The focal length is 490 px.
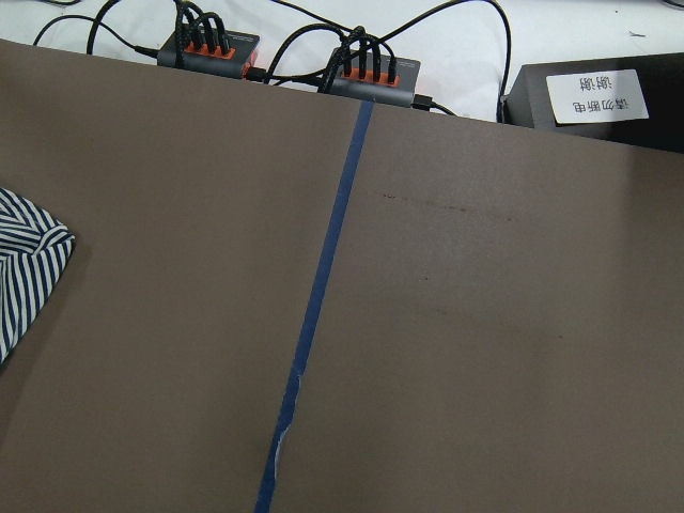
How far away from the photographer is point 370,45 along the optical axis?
45.9cm

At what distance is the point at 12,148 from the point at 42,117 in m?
0.036

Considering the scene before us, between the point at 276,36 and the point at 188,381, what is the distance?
388 mm

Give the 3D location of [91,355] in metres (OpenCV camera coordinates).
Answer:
(-0.184, 0.074, 0.362)

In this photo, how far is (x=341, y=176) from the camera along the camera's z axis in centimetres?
39.0

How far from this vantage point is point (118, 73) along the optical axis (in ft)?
1.399

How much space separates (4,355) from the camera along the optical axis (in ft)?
1.185

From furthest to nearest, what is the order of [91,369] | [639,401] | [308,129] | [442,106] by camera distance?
[442,106]
[308,129]
[91,369]
[639,401]

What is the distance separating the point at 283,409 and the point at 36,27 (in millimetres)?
541

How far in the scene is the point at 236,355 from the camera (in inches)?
14.01

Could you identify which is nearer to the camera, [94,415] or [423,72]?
[94,415]

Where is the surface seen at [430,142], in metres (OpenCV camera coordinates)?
(0.069, -0.089, 0.394)

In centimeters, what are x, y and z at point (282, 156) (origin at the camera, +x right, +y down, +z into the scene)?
(-4.9, -7.9, 39.7)

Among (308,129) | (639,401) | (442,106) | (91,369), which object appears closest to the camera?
(639,401)

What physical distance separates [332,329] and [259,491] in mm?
118

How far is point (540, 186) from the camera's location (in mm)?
380

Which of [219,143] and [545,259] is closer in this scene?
[545,259]

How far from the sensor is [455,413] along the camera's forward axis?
338 mm

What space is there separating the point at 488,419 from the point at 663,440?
0.115 m

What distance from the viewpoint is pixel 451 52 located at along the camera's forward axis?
1.756ft

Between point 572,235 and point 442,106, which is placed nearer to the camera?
point 572,235

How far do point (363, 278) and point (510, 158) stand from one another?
15.0cm

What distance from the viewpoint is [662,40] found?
0.533 meters
